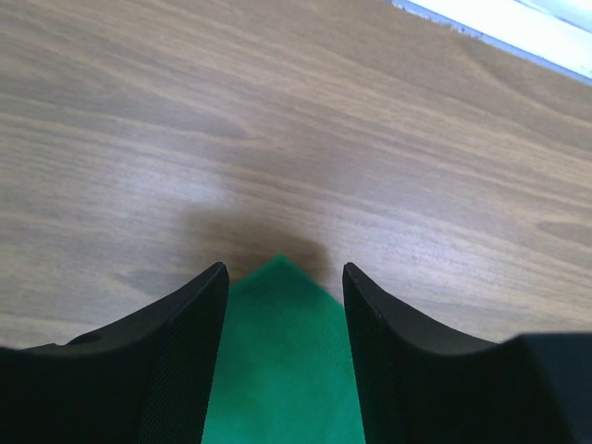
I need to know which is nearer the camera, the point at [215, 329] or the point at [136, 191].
point at [215, 329]

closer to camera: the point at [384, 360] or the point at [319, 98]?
point at [384, 360]

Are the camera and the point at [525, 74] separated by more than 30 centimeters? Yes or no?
No.

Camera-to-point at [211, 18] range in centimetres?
14.6

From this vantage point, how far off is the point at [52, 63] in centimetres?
14.0

